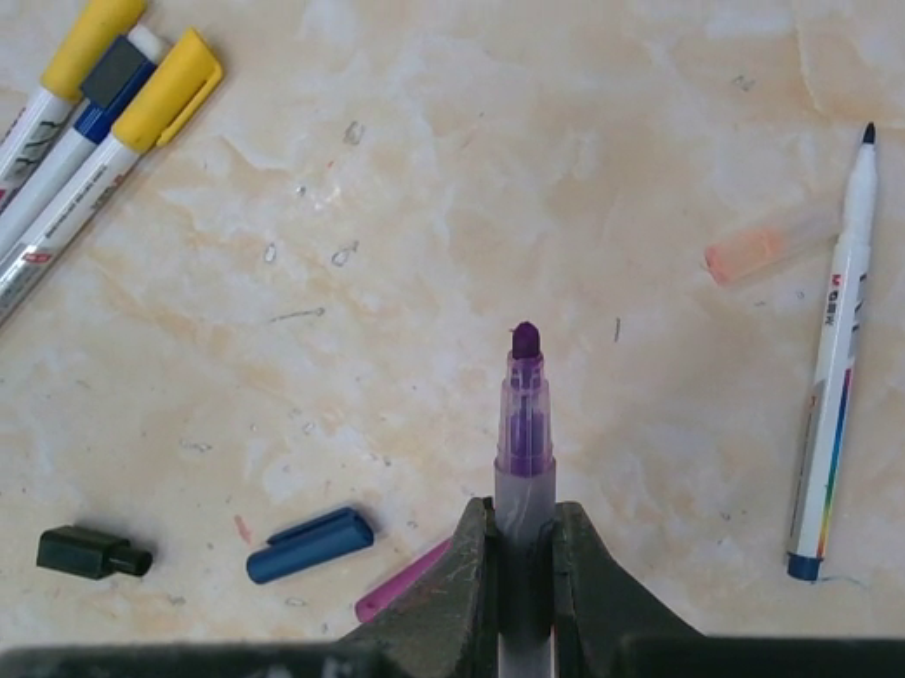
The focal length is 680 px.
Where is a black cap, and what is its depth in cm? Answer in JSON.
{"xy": [77, 551], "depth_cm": 22.0}
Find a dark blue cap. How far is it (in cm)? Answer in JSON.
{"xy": [336, 534], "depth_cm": 21.3}
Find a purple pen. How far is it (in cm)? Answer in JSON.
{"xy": [525, 449], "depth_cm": 11.6}
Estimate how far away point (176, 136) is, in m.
0.222
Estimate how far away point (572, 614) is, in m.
0.085
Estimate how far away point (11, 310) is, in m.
0.228
